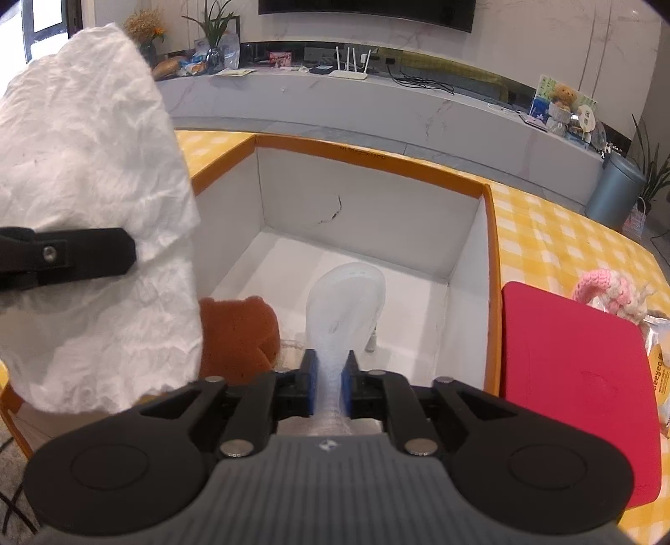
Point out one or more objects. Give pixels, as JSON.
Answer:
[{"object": "snack packet", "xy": [661, 356]}, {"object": "pink crochet toy", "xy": [606, 293]}]

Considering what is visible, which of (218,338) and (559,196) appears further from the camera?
(559,196)

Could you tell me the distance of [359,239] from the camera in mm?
301

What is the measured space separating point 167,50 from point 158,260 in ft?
8.583

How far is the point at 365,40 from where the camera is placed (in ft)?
4.501

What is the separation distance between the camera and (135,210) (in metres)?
0.095

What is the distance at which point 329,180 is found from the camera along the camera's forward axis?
10.54 inches

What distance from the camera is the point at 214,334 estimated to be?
0.209m

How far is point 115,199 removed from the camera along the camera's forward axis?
90mm

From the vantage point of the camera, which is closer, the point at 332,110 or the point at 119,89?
the point at 119,89

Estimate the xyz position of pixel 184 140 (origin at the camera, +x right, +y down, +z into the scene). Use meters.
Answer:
(-0.294, -0.285, 0.535)

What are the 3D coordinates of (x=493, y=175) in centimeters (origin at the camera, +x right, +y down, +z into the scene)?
(83.5, -54.6, 137.9)

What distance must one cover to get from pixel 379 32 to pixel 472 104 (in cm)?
66.6

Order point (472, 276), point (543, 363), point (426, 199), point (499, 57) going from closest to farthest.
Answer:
point (543, 363) → point (472, 276) → point (426, 199) → point (499, 57)

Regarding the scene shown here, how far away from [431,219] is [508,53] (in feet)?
5.582

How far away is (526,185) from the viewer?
135.9 cm

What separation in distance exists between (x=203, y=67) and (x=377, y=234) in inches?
81.24

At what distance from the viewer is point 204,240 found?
242 millimetres
